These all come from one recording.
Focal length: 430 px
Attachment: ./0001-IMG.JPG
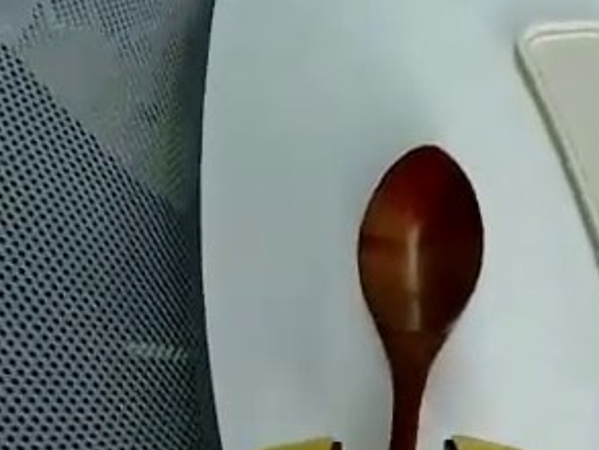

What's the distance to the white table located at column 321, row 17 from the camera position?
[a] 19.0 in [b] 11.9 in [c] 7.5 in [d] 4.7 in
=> c
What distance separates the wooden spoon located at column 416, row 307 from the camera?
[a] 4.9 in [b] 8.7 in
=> a
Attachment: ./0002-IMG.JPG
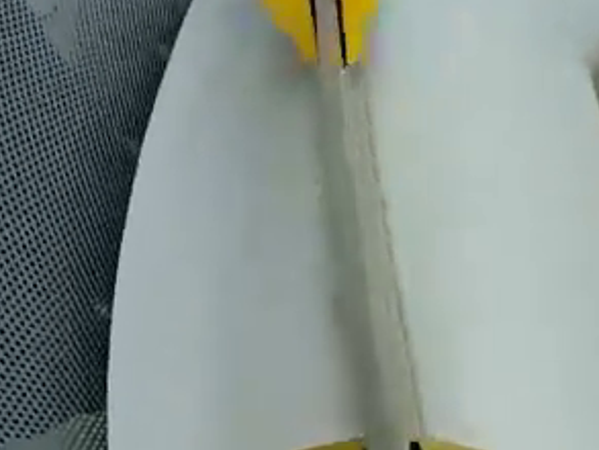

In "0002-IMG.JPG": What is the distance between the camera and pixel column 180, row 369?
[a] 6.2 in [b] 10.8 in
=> a
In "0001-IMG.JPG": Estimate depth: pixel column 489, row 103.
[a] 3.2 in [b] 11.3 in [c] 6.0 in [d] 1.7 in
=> c
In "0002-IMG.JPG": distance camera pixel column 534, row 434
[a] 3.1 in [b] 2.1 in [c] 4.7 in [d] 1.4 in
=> c
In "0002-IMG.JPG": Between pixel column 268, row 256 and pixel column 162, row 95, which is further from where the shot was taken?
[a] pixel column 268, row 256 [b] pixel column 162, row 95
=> b
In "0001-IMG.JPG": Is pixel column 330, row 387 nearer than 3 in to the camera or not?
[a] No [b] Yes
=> a
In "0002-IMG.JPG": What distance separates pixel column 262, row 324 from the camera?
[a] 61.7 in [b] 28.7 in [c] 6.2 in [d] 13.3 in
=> c
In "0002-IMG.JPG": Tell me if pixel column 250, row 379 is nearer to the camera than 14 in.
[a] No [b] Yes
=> b
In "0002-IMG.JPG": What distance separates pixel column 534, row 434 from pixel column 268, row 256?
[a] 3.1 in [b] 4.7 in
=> b
